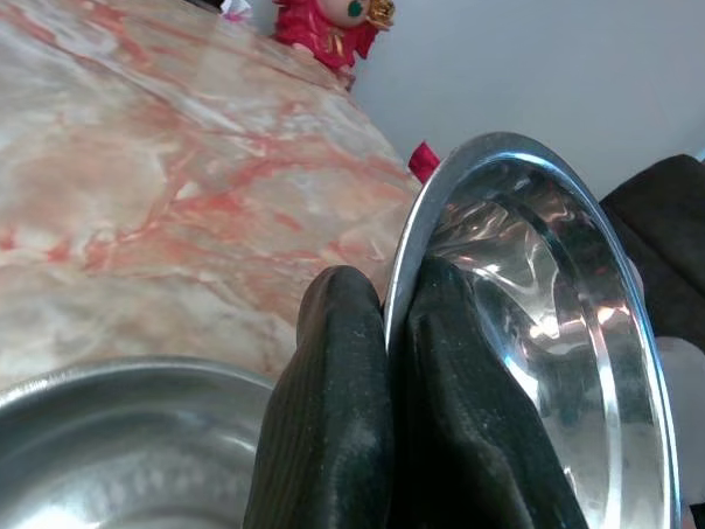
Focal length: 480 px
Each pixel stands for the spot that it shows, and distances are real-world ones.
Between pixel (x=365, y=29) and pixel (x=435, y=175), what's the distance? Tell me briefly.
Roughly 131.6 cm in a straight line.
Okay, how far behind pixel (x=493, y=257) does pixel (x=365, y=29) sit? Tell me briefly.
Roughly 109.4 cm farther from the camera.
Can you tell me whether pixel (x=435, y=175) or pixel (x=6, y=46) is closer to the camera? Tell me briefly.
It looks like pixel (x=435, y=175) is nearer.
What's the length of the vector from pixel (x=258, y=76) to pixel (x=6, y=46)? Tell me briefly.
29.8 cm or so.
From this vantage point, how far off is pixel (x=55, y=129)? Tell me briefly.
31.8 cm or so.
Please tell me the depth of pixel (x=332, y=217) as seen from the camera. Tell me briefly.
Its depth is about 42.3 cm.
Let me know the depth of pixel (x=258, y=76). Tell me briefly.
About 61.3 cm from the camera.
